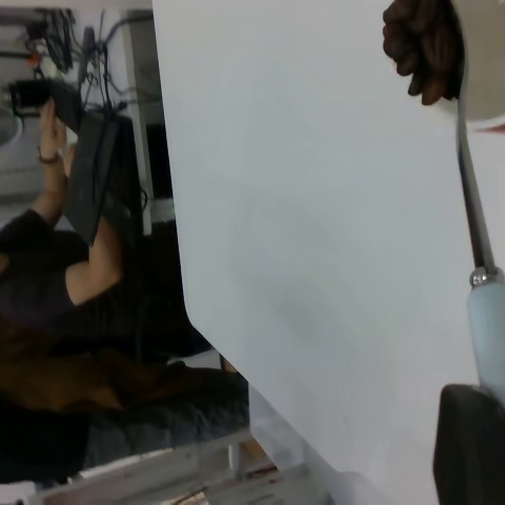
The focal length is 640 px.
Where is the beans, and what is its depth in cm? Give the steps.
Position in the image: (423, 41)
Opposite edges: (385, 52), (463, 52)
Span in the image = 463 - 385 = 78 px
Real span ≈ 3.0 cm
Distance from the camera = focal length · real span / span in the image = 640 · 3.0 / 78 = 24.6 cm
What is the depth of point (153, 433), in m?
1.940
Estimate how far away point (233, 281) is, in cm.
68.0
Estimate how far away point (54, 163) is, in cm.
205.4
